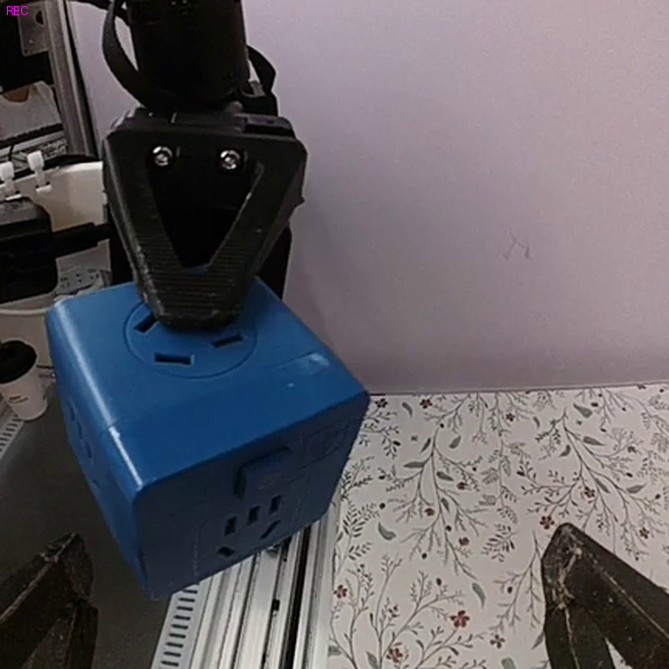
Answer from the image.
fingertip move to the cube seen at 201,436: 22 mm left, then 21 mm up, then 15 mm forward
